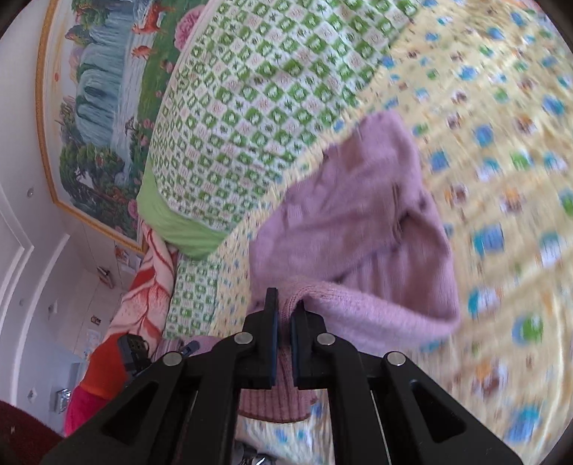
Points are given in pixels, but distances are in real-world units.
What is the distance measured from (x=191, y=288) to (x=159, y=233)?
0.290m

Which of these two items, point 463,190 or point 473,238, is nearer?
point 473,238

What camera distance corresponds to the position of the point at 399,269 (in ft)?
0.761

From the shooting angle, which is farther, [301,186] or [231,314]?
[231,314]

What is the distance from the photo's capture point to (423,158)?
0.269 meters

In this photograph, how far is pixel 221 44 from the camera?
0.442 metres

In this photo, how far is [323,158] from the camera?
18.92 inches

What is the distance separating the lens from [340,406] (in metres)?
0.048

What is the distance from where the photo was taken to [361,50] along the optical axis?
1.188 ft

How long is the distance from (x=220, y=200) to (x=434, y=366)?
28.36 inches

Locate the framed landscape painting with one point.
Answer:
(98,101)

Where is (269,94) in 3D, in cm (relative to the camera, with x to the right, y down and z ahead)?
(-3.8, -32.9, 47.7)

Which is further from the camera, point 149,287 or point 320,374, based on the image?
point 149,287

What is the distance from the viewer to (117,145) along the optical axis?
0.833m

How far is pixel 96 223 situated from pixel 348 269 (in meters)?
1.884

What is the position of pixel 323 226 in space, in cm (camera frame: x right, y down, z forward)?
(6.5, -1.1, 40.3)

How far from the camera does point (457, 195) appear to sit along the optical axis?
20.6 cm

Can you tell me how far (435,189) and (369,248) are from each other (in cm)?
11.5
